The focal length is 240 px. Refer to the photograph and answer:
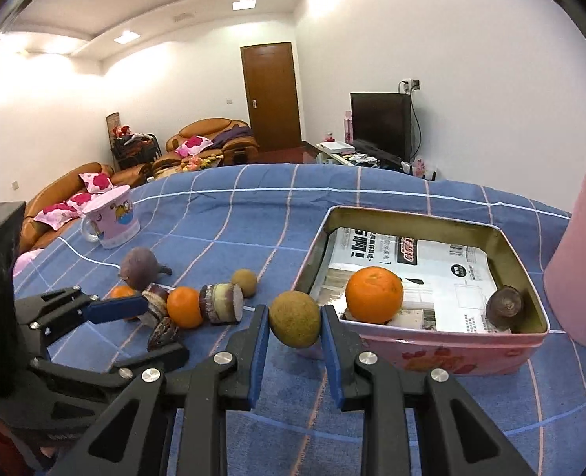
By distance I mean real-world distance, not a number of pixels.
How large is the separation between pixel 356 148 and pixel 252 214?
1.857m

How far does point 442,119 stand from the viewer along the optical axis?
3.508 feet

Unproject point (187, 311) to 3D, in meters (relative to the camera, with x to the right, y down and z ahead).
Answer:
(-0.086, 0.060, 0.178)

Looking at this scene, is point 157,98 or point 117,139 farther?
point 157,98

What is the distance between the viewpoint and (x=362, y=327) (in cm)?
12.7

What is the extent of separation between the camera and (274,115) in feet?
12.817

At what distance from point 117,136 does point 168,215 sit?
13.293 feet

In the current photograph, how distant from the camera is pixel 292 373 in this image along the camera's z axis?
0.492ft

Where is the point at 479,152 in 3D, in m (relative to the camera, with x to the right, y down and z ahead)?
(0.925, -0.440, 0.884)

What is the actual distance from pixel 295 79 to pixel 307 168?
429.4 cm

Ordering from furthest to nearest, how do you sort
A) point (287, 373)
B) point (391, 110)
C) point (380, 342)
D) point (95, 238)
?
point (391, 110), point (95, 238), point (287, 373), point (380, 342)

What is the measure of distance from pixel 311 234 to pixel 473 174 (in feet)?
3.867

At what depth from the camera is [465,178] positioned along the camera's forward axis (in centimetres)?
102.8

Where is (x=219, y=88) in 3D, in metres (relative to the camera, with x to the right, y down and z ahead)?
(-1.241, -2.586, 3.437)

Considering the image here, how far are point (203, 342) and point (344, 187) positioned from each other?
0.238 m

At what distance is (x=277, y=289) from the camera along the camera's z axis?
0.224m

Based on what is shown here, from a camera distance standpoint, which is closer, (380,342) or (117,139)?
(380,342)

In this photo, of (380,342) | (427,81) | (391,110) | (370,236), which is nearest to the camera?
(380,342)

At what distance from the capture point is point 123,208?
0.328m

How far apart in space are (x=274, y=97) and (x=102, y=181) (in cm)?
306.5

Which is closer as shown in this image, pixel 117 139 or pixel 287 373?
pixel 287 373

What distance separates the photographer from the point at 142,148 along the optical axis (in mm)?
3121

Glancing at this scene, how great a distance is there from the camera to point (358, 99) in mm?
1681
